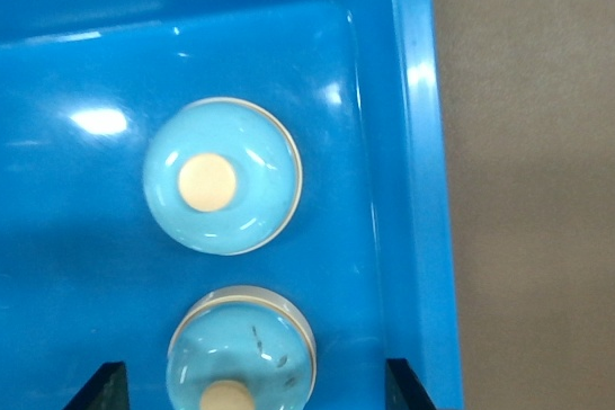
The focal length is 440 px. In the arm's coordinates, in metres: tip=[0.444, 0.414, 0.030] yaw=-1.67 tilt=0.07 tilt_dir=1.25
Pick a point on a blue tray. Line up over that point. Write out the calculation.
Blue tray: pixel (53, 277)
Where the gripper would land: (256, 367)
Error right in the image ≈ -0.098 m
Error up in the image ≈ 0.026 m
Image right, in the arm's axes = (cos(yaw), sin(yaw)) = (cos(-1.67), sin(-1.67)) = (-0.099, -0.995)
Image up, in the arm's axes = (-sin(yaw), cos(yaw)) = (0.995, -0.099)
Move = error right * image right + error up * image up = -0.098 * (-0.099, -0.995) + 0.026 * (0.995, -0.099) = (0.036, 0.095) m
New position = tip + move = (0.444, 0.414) + (0.036, 0.095) = (0.480, 0.509) m
Length of the move = sqrt(0.036^2 + 0.095^2) = 0.102 m
Lined up already (within 0.02 m)? 0.102 >= 0.02, so no
